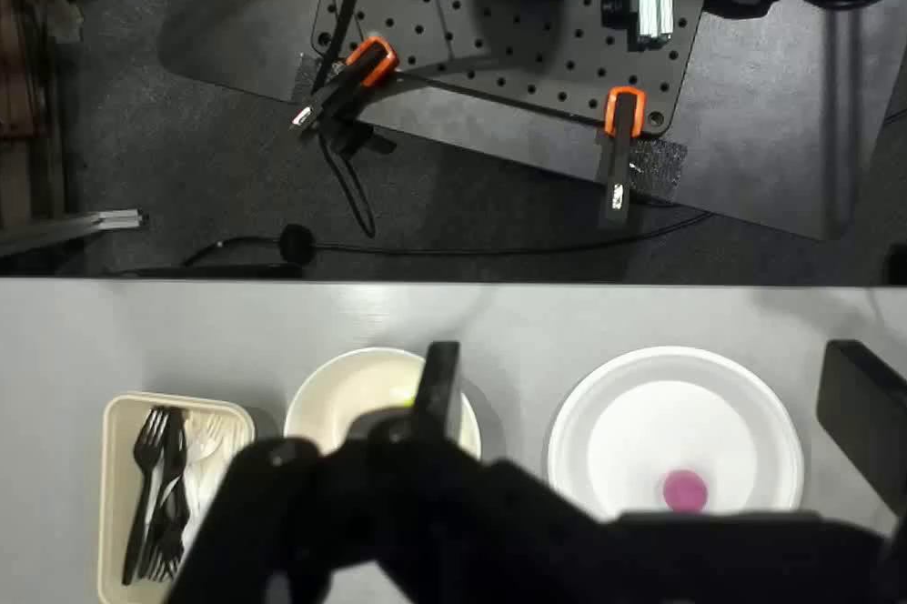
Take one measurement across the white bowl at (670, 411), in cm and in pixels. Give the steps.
Physical size ≈ 21.6 cm
Opposite edges: (551, 436), (792, 425)
Size in the image = √((792 - 551)² + (436 - 425)²) = 241 px
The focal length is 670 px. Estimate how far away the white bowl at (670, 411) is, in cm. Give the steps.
Distance from the camera = focal length · physical size / size in the image = 670 · 21.6 / 241 = 60.0 cm
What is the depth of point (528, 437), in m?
0.650
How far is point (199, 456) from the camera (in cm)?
68.4
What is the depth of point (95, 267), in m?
1.591
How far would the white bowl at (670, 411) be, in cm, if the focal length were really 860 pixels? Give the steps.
Distance from the camera = focal length · physical size / size in the image = 860 · 21.6 / 241 = 77.1 cm
